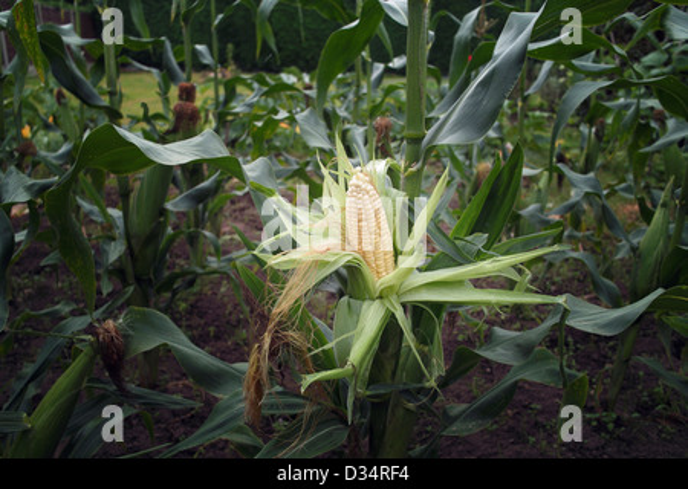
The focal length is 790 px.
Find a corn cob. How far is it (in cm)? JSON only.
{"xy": [367, 226], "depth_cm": 104.0}
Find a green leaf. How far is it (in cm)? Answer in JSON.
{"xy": [470, 271], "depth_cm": 101.7}
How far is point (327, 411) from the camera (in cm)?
127.3
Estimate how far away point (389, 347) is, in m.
1.220
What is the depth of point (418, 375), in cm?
129.7
